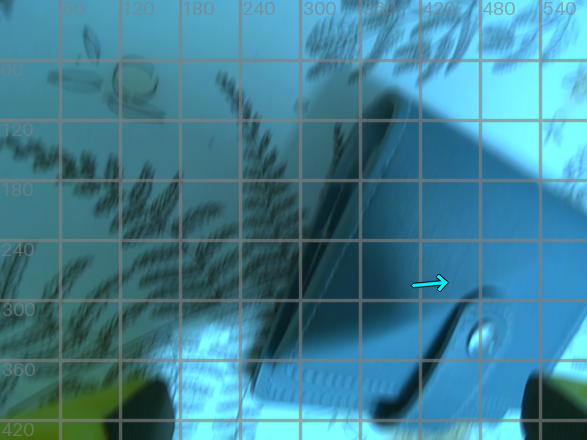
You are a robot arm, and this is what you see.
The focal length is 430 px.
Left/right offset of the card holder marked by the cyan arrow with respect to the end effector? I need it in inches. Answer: right 1.0
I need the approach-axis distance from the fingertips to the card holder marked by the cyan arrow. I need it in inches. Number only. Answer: 1.0
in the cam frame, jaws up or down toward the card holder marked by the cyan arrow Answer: up
